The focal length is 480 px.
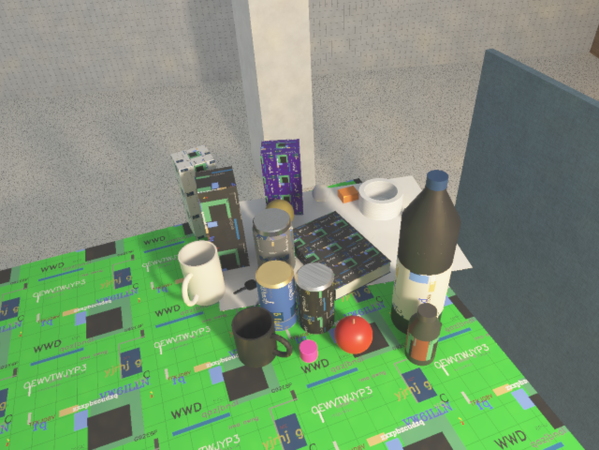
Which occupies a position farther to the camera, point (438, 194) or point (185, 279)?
point (185, 279)

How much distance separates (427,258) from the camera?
0.72m

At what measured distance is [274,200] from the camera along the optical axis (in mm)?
1063

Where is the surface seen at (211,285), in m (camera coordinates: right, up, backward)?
(-0.165, -0.113, -0.893)

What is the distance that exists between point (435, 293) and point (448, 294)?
155mm

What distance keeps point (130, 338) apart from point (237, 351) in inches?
8.32

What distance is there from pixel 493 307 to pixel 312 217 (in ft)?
2.12

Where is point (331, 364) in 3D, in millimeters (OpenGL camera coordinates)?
(54, -235, -807)

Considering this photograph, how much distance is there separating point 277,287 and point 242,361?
0.14 meters

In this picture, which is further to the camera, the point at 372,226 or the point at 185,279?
the point at 372,226

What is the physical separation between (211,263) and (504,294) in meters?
0.86

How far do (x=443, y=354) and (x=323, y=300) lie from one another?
225mm

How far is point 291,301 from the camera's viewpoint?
82.7 cm

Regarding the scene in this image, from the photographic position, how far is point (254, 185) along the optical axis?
2798mm

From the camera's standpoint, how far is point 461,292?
152.6cm

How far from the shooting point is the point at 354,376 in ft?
2.58

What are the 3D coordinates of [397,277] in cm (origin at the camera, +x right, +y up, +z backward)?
(16.2, -8.6, -79.3)

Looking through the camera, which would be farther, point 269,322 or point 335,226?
point 335,226

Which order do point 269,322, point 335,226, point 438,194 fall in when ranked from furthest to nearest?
point 335,226 → point 269,322 → point 438,194

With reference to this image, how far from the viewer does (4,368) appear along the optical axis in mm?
833

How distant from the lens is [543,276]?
3.768 ft

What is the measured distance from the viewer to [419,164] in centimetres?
287.0

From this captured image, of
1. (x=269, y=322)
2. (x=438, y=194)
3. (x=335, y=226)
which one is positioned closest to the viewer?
(x=438, y=194)
